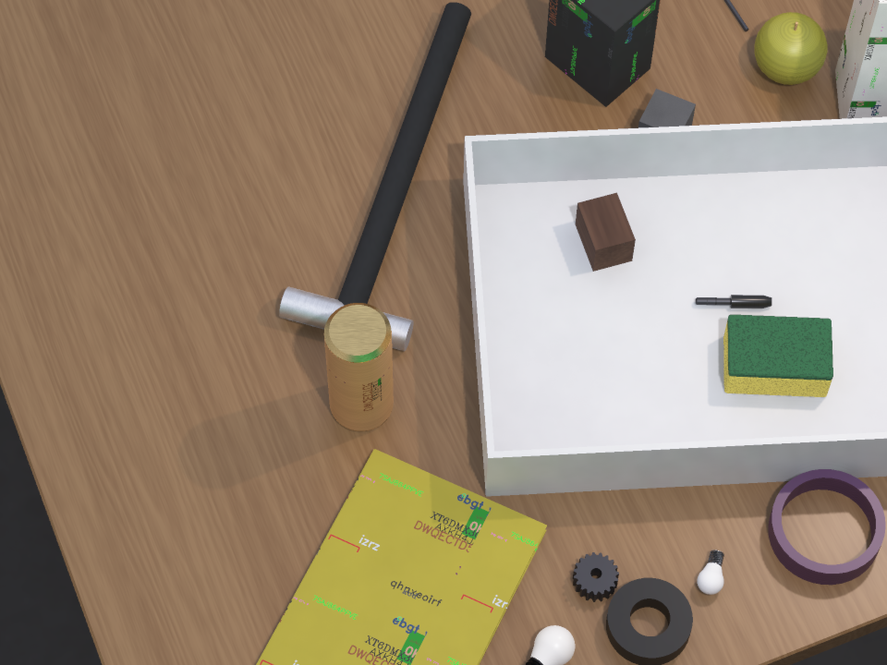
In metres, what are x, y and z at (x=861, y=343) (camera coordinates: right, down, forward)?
(0.352, 0.009, 2.071)

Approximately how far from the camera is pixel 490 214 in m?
2.13

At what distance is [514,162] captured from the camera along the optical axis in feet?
6.92

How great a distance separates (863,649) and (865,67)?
2.525 feet

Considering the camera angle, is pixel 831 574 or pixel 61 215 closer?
pixel 831 574

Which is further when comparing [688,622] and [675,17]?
[675,17]

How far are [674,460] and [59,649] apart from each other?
2.913 feet

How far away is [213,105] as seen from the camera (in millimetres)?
2180

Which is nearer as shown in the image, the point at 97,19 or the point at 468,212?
the point at 468,212

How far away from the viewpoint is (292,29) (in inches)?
87.34

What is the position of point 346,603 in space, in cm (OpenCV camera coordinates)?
(-7.7, 21.5, 195.1)

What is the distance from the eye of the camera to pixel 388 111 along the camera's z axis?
217.8 centimetres

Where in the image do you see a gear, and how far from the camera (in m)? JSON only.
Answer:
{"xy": [592, 584], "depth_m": 1.954}

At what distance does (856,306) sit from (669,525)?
0.26 meters

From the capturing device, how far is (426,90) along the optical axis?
2.16 meters

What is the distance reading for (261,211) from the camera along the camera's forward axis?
6.988 feet

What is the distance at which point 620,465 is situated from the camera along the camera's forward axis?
196.7cm

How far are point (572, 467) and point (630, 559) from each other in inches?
3.55
